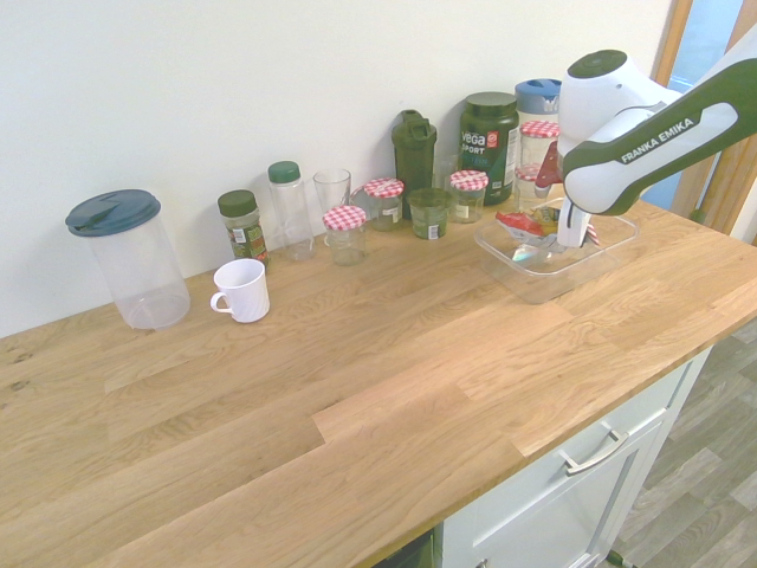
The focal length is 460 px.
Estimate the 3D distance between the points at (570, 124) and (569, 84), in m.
0.05
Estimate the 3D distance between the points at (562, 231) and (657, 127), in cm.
26.5
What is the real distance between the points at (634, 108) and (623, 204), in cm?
12.6
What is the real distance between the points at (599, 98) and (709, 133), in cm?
18.3
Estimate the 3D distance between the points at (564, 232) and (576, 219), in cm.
3.1
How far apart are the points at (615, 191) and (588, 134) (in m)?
0.13
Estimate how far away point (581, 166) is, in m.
0.54
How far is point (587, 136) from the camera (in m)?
0.61
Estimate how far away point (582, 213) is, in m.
0.67
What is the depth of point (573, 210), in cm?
66.2
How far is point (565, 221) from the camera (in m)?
0.68
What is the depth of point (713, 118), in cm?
40.3
